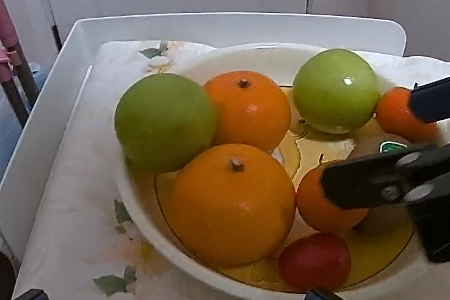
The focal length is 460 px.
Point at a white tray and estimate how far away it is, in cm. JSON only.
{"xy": [220, 29], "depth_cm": 34.6}
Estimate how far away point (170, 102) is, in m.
0.22
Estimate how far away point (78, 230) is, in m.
0.25
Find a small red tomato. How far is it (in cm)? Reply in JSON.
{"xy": [315, 261], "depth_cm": 20.3}
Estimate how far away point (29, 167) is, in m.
0.26
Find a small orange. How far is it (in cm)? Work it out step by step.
Location: (231, 200)
Edges: (189, 249), (277, 162)
Span in the image = sqrt((277 - 189)**2 + (249 - 162)**2) = 124 px
Real span ~ 5.9 cm
Depth = focal length * real span / span in the image = 460 * 5.9 / 124 = 21.9 cm
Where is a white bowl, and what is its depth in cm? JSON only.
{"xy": [278, 62], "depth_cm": 31.3}
